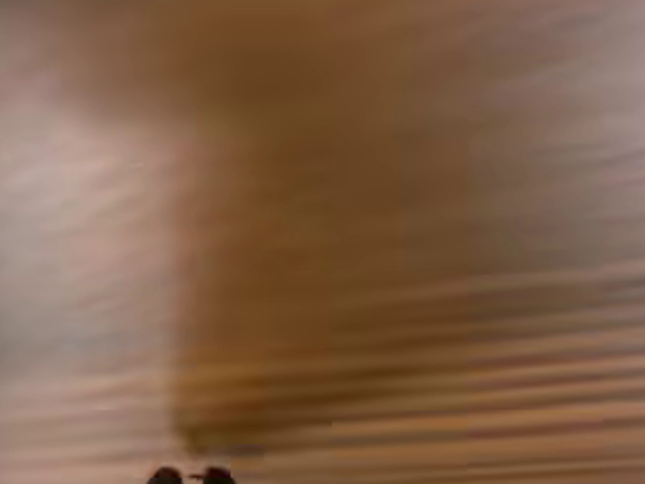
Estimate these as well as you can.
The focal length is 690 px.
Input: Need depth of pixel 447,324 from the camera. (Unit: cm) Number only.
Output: 8.1
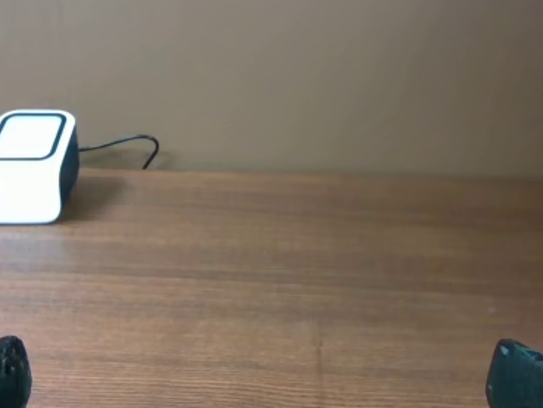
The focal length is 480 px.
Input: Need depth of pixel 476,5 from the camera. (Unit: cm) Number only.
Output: 54.4
